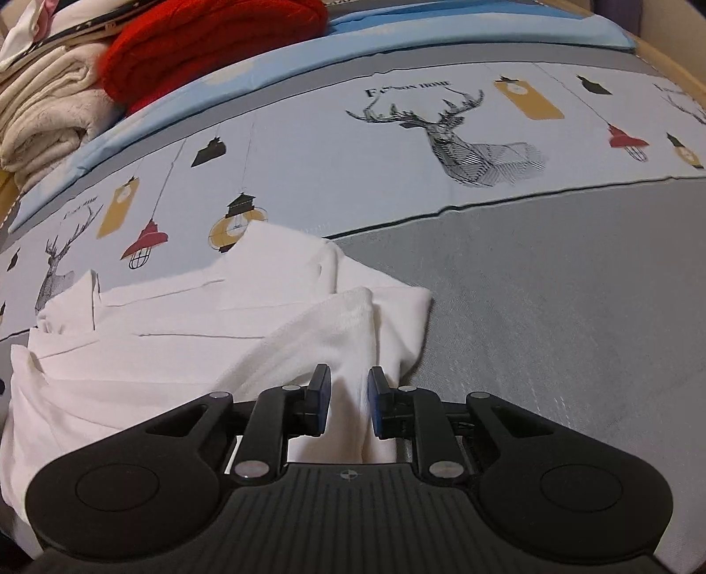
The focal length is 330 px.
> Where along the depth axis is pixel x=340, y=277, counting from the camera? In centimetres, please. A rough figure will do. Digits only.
23
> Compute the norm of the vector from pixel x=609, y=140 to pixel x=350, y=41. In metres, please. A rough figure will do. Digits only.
0.50
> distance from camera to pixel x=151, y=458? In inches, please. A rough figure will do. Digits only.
2
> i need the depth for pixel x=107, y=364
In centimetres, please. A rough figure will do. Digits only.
22
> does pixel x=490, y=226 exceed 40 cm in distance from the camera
No
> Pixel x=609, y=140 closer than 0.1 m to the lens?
No
